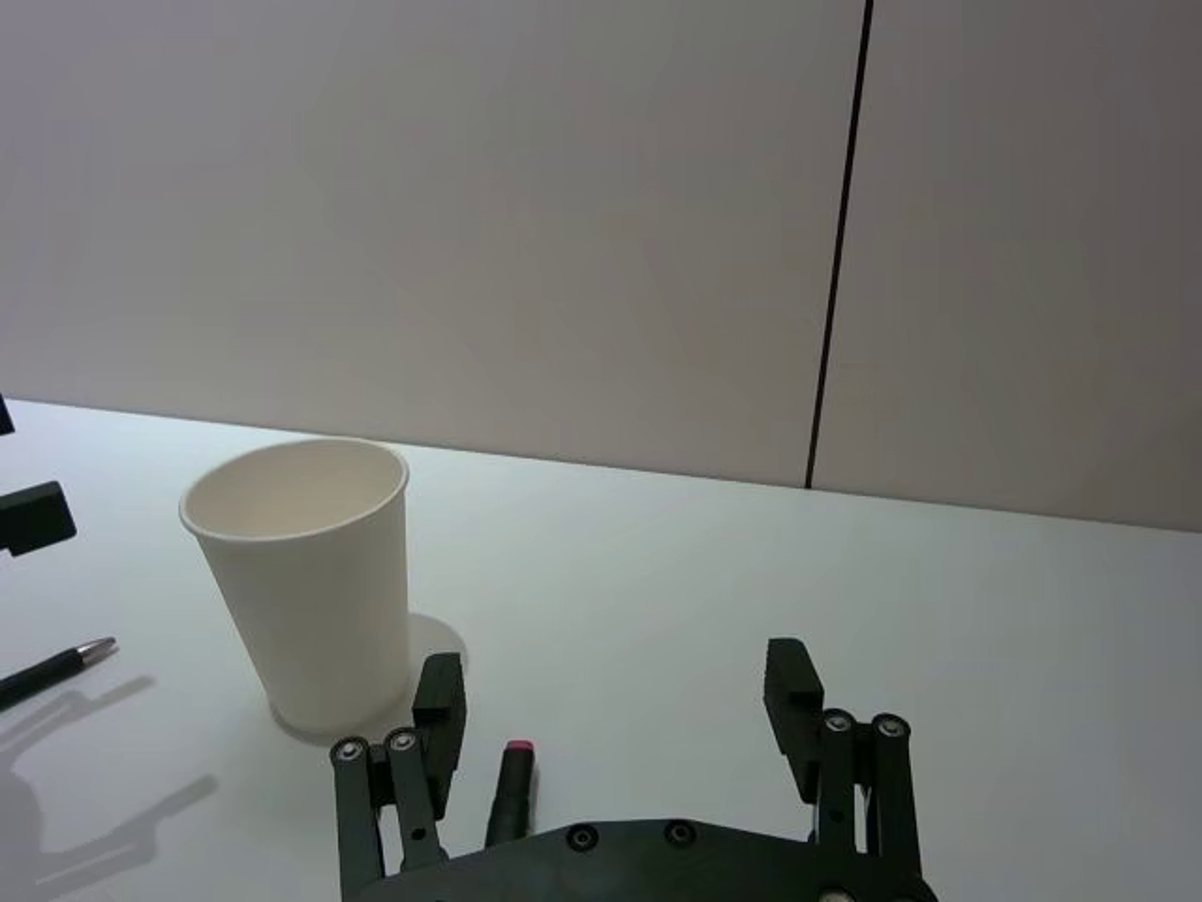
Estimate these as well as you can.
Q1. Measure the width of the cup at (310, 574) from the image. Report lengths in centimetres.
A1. 7.4 centimetres

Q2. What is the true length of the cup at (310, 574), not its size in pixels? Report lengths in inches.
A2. 5.1 inches

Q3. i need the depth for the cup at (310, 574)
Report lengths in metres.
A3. 0.278 metres

